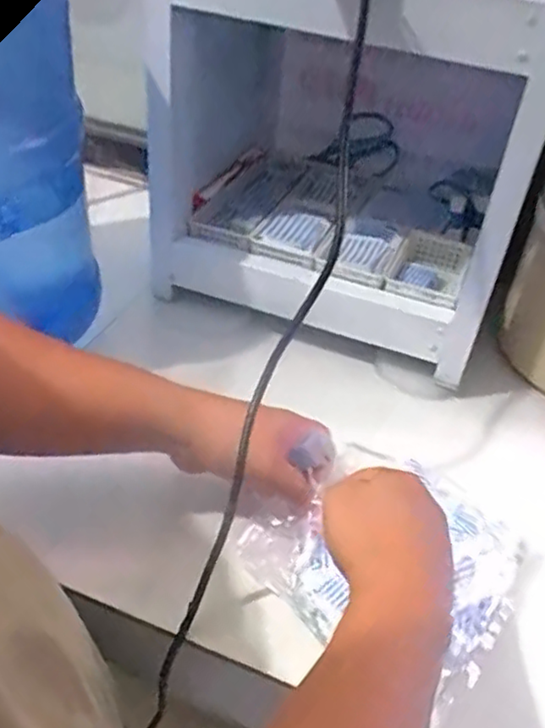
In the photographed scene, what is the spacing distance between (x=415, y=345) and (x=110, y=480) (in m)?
0.329

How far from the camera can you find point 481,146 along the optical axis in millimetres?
705

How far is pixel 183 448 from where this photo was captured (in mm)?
496

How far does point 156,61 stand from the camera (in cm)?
62.5

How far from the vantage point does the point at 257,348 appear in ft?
2.507

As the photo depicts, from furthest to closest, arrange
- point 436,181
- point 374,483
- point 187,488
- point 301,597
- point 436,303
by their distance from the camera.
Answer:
1. point 436,181
2. point 436,303
3. point 187,488
4. point 301,597
5. point 374,483

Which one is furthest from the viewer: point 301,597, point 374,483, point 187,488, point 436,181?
point 436,181

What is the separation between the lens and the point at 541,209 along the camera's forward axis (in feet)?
2.136

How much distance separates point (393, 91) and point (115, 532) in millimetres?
679

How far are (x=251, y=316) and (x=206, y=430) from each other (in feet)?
0.956

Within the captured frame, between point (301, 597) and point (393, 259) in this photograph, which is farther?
point (393, 259)

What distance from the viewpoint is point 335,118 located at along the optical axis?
0.852 meters

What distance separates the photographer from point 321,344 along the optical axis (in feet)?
2.426

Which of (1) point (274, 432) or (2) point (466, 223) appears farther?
(2) point (466, 223)

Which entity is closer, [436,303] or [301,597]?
[301,597]

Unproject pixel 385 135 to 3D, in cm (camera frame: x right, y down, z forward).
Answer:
(15.5, -31.2, 92.5)

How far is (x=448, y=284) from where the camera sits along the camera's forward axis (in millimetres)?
744

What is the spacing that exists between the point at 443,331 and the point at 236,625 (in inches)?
13.59

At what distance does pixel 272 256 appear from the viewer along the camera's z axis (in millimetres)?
723

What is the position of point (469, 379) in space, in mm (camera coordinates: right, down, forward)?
(224, 18, 764)

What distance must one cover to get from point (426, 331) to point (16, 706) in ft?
1.665

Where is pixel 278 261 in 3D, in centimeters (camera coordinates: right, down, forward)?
(0.7, -10.9, 71.6)

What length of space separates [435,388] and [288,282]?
18.9 cm
